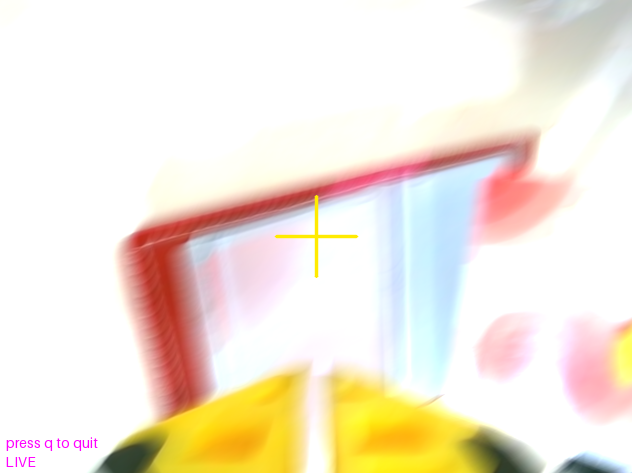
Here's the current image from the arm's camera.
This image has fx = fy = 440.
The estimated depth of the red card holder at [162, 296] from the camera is 11.0 centimeters.
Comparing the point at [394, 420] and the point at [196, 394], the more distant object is the point at [196, 394].
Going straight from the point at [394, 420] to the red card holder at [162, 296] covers 6.6 centimeters.
